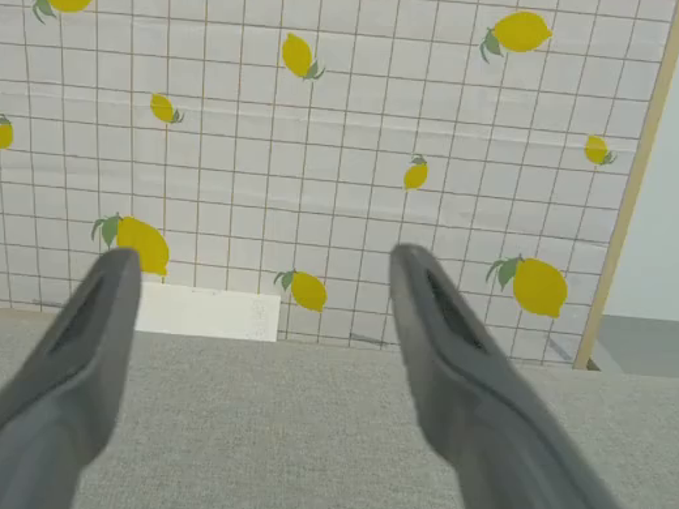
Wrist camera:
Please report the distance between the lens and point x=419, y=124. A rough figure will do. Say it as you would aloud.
eight hundred seventy-seven millimetres
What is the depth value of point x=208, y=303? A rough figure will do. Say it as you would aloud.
nine hundred twenty-two millimetres
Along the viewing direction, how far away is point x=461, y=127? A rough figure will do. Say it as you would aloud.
eight hundred eighty-two millimetres
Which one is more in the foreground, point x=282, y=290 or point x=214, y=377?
point x=214, y=377
